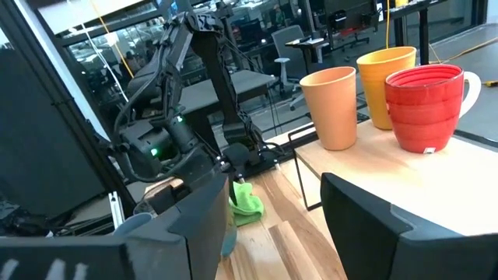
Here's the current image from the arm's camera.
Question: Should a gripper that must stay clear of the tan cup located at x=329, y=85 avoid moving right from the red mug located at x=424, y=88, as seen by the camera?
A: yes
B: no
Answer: B

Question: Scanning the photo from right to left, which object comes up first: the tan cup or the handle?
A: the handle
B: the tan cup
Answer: A

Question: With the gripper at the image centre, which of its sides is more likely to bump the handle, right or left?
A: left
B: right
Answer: B

